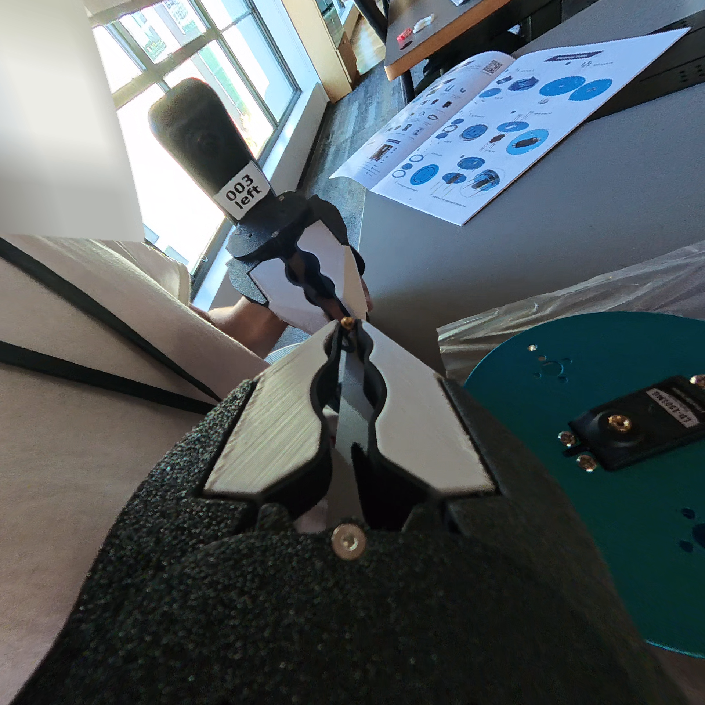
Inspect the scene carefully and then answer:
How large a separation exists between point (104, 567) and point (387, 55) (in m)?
1.19

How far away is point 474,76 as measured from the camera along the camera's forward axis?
18.07 inches

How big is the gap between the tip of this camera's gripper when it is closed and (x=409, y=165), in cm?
38.9

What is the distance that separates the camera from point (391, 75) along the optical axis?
79.8 cm

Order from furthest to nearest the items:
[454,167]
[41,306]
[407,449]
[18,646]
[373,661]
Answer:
[454,167]
[41,306]
[18,646]
[407,449]
[373,661]

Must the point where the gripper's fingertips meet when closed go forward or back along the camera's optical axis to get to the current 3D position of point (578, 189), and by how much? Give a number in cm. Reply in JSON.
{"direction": "forward", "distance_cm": 10.9}

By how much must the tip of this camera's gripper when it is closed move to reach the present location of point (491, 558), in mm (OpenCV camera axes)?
(24, 49, -103)

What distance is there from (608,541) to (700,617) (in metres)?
0.02

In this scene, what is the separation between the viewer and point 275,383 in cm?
9.4

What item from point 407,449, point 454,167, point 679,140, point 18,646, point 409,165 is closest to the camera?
point 407,449

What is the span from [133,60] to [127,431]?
289.6 centimetres

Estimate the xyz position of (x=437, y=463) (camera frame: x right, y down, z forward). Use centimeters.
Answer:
(2.0, 2.6, 6.9)

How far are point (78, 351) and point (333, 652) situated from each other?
247 mm

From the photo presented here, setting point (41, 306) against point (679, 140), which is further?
point (679, 140)

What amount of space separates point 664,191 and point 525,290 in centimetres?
11.9

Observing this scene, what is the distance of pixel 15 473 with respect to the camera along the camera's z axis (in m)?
0.15

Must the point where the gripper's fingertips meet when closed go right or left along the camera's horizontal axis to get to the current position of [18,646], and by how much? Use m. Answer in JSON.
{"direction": "left", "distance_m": 0.144}

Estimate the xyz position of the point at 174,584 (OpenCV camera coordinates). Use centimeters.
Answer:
(-2.8, 3.6, 4.6)

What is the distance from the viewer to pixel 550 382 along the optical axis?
134 mm

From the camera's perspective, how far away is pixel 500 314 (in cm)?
23.4

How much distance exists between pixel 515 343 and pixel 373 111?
3.75 meters

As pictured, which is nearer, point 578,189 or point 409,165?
point 578,189

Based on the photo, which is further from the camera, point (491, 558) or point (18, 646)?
point (18, 646)

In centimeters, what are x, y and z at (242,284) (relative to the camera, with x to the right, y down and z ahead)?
(-7.6, -4.7, 20.6)

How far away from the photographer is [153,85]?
2.02m

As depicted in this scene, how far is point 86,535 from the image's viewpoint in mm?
158

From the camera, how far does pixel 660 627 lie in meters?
0.08
